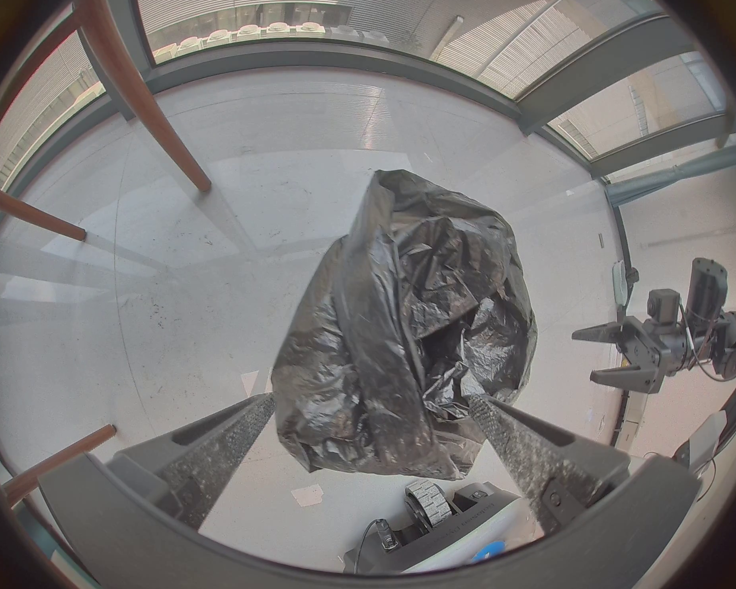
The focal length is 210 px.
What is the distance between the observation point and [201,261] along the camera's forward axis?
30.5 cm

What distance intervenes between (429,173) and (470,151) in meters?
0.230

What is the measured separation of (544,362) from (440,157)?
0.773m

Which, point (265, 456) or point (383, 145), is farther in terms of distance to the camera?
point (383, 145)

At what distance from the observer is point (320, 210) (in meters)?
0.381

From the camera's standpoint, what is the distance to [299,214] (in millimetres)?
367

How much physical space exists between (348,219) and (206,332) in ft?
1.112

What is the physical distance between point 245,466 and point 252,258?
0.405m

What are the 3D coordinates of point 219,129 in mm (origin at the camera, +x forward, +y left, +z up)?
(316, 323, 365)

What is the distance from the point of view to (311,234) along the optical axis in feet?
1.224

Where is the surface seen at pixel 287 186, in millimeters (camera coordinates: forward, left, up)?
(362, 157, 211)

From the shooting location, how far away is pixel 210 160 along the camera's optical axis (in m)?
0.312

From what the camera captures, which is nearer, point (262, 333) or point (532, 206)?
point (262, 333)

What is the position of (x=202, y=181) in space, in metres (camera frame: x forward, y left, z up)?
(0.282, 0.297, 0.205)

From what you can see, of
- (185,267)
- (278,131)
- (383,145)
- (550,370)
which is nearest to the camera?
(185,267)

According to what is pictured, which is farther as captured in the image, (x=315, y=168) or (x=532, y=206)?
(x=532, y=206)

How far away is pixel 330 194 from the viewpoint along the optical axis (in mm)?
388

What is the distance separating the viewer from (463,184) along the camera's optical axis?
0.509 m

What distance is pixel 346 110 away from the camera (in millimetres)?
413

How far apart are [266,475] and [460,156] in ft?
3.076

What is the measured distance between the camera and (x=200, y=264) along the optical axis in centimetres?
30.5

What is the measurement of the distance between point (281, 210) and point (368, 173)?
0.680ft

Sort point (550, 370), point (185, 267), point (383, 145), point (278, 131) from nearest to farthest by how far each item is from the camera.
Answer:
1. point (185, 267)
2. point (278, 131)
3. point (383, 145)
4. point (550, 370)
